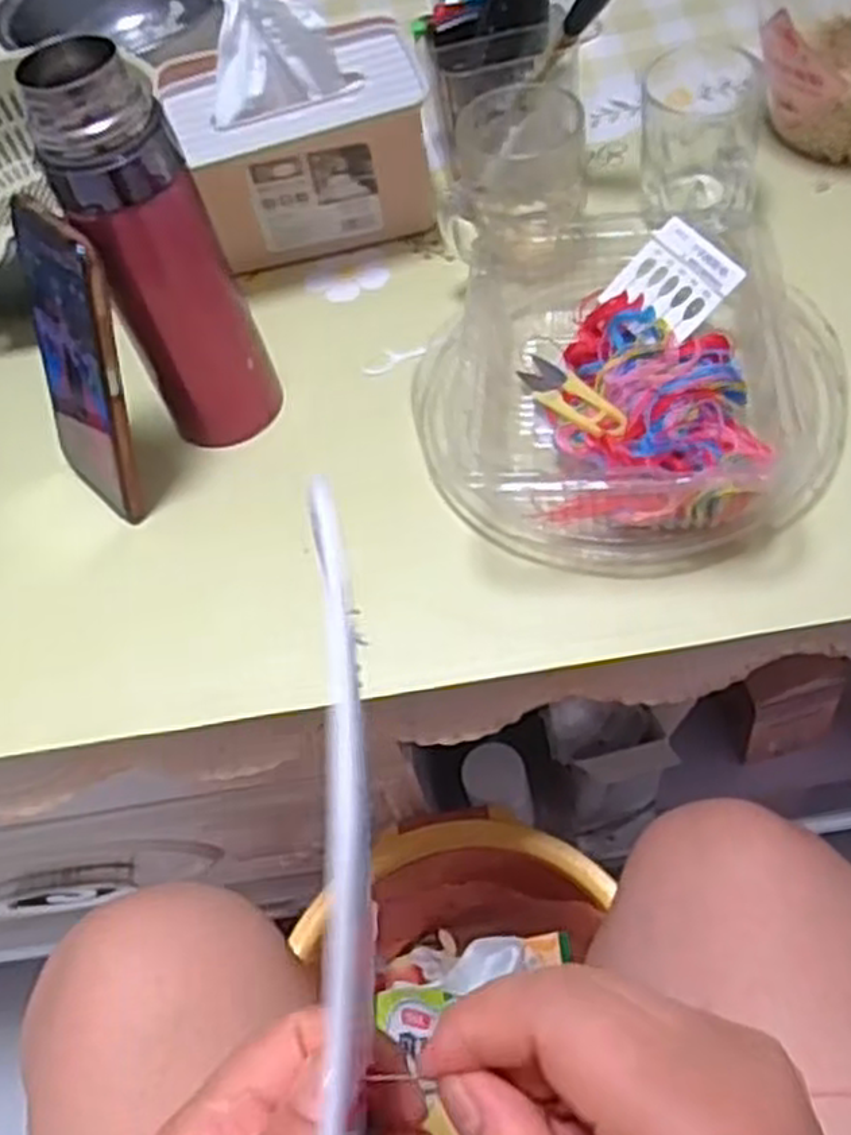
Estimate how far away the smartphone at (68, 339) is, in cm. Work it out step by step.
Opposite edges: (49, 210), (116, 514)
Physical span parallel to the image plane ≈ 16.6 cm
Apparent span = √((116 − 49)² + (514 − 210)²) = 311 px
Focal length ≈ 960 px
Depth = focal length × physical span / apparent span = 960 × 16.6 / 311 = 51.2 cm
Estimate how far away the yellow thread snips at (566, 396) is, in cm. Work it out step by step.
Opposite edges: (529, 358), (625, 428)
Physical span parallel to the image plane ≈ 6.6 cm
Apparent span = √((625 − 529)² + (428 − 358)²) = 119 px
Depth = focal length × physical span / apparent span = 960 × 6.6 / 119 = 53.2 cm
